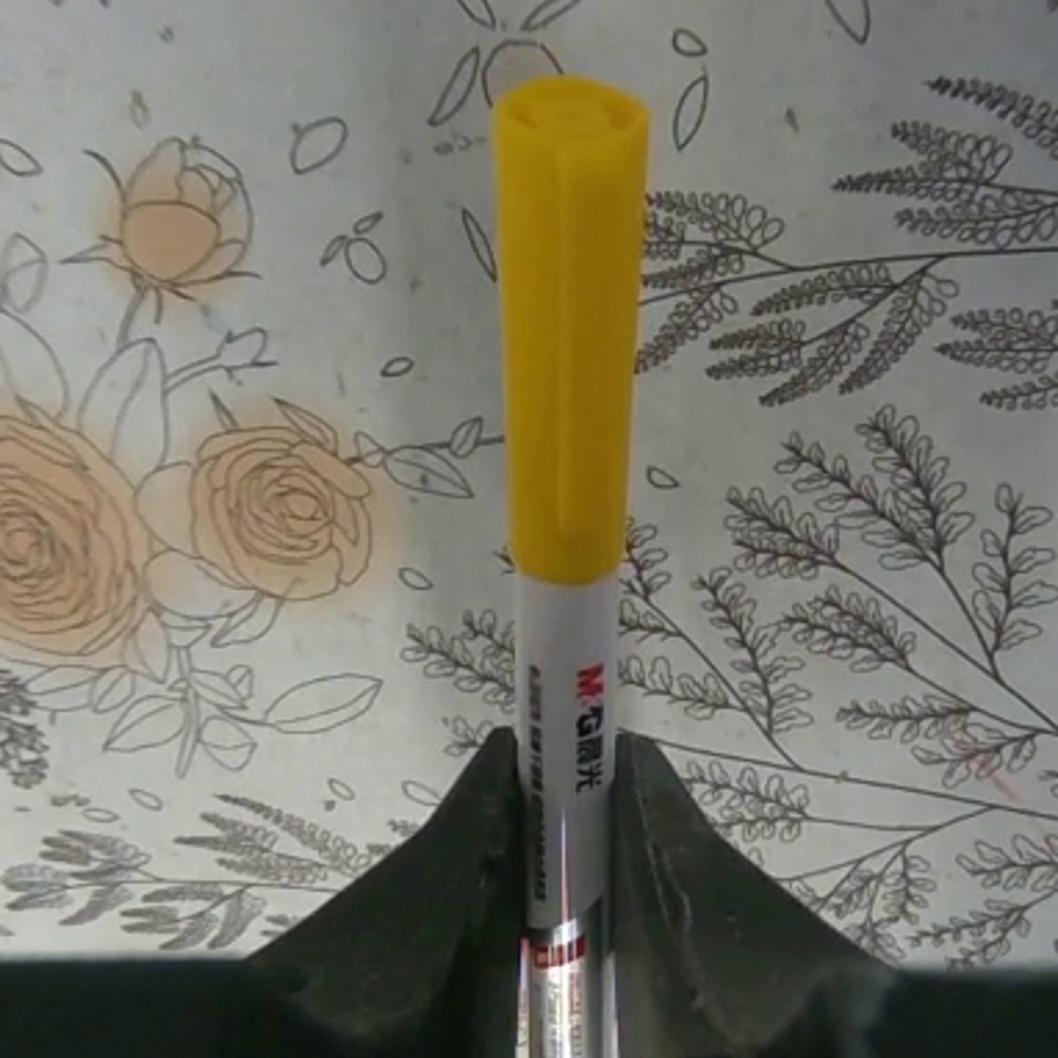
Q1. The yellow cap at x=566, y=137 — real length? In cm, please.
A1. 4.1

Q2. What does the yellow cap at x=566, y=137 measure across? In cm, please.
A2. 1.1

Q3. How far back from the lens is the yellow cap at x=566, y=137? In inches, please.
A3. 3.5

